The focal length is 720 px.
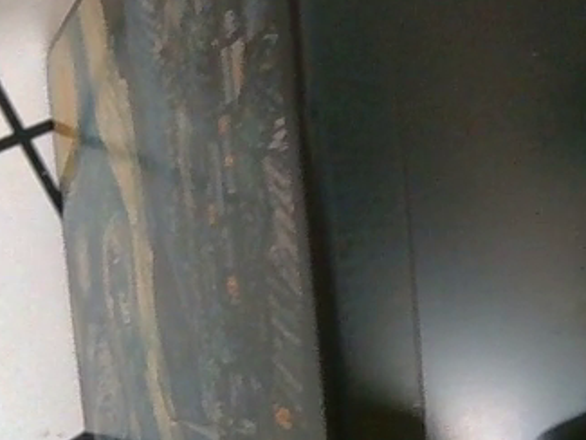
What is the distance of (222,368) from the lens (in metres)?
0.123

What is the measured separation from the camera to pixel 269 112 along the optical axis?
0.098 m

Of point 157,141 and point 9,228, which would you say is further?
point 9,228

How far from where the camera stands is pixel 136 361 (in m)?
0.176

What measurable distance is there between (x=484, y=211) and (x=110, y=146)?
0.345ft

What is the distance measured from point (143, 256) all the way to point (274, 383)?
2.65 inches

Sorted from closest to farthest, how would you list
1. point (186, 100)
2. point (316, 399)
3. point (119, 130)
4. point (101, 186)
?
point (316, 399)
point (186, 100)
point (119, 130)
point (101, 186)

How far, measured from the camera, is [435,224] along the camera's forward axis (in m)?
0.099

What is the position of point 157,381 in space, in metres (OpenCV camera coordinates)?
(-0.030, 0.036, 0.161)

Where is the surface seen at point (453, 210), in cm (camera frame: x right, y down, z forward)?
(2.3, -0.1, 10.1)

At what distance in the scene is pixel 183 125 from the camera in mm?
130

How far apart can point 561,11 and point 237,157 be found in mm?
56

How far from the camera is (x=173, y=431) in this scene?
0.153 meters

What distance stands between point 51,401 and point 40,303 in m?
0.033

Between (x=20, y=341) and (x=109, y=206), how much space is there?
3.34 inches

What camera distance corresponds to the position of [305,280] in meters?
0.093

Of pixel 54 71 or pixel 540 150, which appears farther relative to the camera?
pixel 54 71

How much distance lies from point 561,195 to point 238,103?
52 mm

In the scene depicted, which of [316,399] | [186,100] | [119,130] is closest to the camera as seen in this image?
[316,399]

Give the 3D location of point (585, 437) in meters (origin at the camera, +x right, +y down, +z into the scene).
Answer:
(0.048, 0.035, 0.110)

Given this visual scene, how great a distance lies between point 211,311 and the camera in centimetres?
12.5

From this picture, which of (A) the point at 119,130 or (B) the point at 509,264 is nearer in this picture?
(B) the point at 509,264

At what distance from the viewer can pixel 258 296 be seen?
4.20 inches
